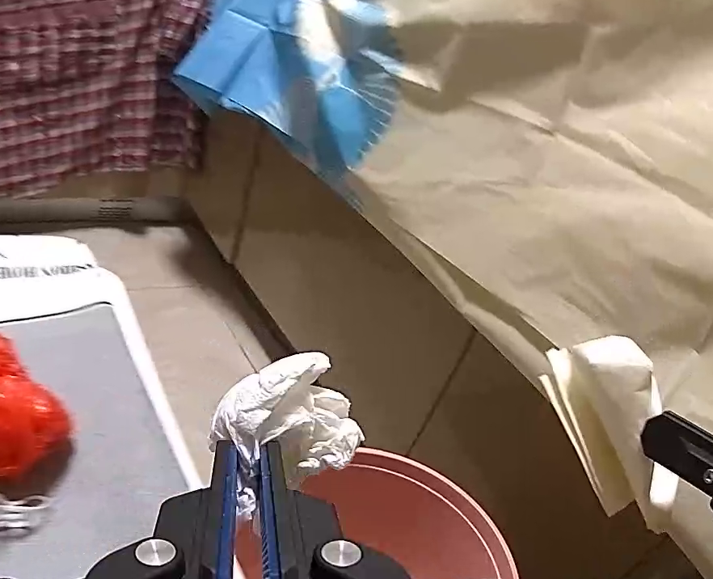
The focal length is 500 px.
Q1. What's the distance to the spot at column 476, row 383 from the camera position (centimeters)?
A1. It's roughly 53 cm from the lens.

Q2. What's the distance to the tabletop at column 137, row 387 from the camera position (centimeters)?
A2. It's roughly 34 cm from the lens.

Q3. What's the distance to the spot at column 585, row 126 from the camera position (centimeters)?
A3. It's roughly 38 cm from the lens.

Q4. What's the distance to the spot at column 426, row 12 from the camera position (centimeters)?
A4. It's roughly 47 cm from the lens.

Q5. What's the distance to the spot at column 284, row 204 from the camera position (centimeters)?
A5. It's roughly 86 cm from the lens.

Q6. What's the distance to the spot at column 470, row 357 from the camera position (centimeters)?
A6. It's roughly 54 cm from the lens.

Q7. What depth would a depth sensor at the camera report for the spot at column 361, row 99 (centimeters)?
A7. The spot at column 361, row 99 sits about 58 cm away.

